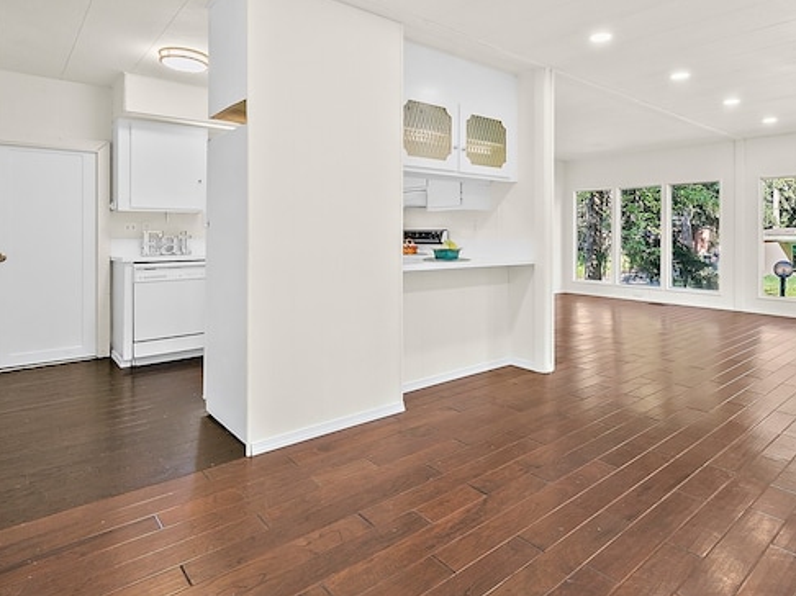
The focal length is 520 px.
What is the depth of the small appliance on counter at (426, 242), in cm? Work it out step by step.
Opposite edges: (402, 241), (448, 240)
Actual span ~ 37.2 cm
Apparent span = sqrt((448 - 402)**2 + (241 - 240)**2) = 46 px
Distance from the camera = focal length * actual span / apparent span = 520 * 37.2 / 46 = 420.5 cm
